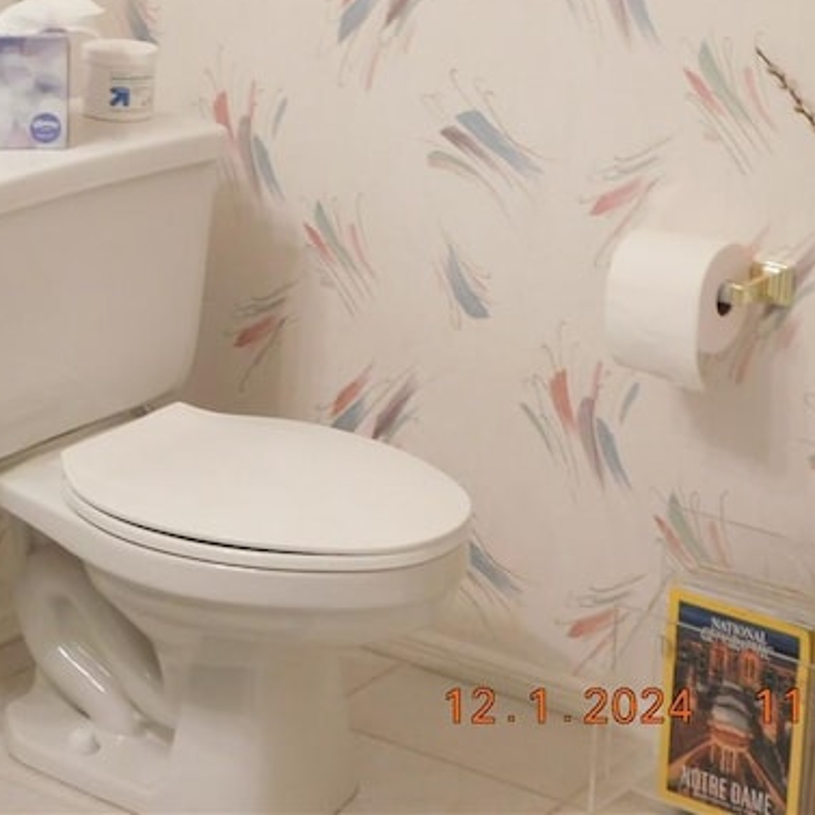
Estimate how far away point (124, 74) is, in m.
2.146
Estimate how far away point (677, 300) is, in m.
1.941
